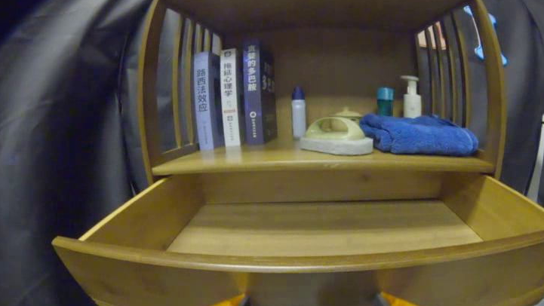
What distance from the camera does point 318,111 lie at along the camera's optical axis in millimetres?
650

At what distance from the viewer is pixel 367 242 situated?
0.309 m

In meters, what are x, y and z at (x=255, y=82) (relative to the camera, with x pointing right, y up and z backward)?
(-0.040, 0.172, -0.506)

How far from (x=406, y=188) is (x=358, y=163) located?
19.3cm

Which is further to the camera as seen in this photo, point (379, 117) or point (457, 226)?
point (379, 117)

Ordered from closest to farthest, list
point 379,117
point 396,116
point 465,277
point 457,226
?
1. point 465,277
2. point 457,226
3. point 379,117
4. point 396,116

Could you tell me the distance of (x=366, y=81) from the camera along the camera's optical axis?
61.3 centimetres

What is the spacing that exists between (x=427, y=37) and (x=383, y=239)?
0.565 metres

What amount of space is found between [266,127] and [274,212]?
228mm

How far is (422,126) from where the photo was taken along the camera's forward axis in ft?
1.123

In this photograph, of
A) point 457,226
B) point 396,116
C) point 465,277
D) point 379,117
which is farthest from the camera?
point 396,116

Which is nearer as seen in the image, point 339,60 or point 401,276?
point 401,276

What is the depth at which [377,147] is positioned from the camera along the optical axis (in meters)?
0.386

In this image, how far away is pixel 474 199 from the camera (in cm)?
29.8

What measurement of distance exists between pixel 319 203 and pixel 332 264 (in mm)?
344

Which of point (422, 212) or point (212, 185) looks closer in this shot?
point (422, 212)

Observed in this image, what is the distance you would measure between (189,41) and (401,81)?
1.784 feet

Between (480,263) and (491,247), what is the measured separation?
0.015m

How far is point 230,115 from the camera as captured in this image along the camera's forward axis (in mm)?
531

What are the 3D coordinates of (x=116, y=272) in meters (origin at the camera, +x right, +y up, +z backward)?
(-0.128, -0.093, -0.143)

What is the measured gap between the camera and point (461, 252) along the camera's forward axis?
0.103 metres

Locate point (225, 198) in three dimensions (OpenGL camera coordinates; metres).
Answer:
(-0.098, -0.103, -0.495)

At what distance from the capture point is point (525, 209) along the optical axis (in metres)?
0.174
